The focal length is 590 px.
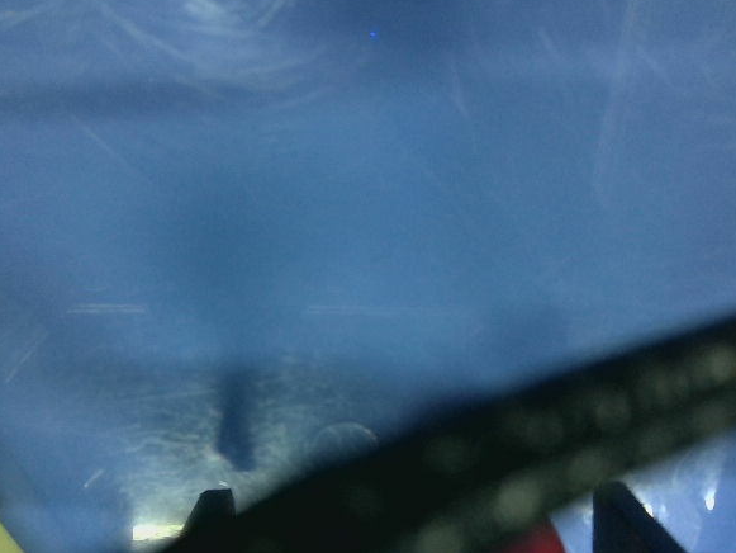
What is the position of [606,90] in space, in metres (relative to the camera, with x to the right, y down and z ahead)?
(0.041, -0.032, 0.102)

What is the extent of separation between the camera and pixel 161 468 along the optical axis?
14.3 cm

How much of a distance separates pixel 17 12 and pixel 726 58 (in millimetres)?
116

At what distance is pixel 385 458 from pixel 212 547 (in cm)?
4.4

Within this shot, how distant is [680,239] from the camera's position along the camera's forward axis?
11.7 cm

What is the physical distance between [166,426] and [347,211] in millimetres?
69

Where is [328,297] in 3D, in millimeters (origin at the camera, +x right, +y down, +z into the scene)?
(-8, 4, 121)

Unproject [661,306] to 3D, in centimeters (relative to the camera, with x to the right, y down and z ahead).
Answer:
(6.2, 0.6, 12.4)

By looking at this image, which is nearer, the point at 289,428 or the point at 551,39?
the point at 551,39

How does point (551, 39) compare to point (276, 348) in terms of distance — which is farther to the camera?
point (276, 348)

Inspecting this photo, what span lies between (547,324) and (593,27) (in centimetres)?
5.8

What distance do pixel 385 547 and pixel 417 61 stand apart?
0.344 ft

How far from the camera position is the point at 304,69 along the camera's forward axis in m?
0.098

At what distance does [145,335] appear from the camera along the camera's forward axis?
0.406 ft

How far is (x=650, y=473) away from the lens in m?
0.149

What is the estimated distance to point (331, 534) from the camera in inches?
5.53

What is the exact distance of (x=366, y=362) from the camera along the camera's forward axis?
0.424 ft

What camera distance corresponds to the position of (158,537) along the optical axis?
0.156 metres

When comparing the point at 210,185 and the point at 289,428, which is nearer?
the point at 210,185

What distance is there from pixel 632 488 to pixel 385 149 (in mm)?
112

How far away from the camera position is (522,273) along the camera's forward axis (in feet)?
0.392
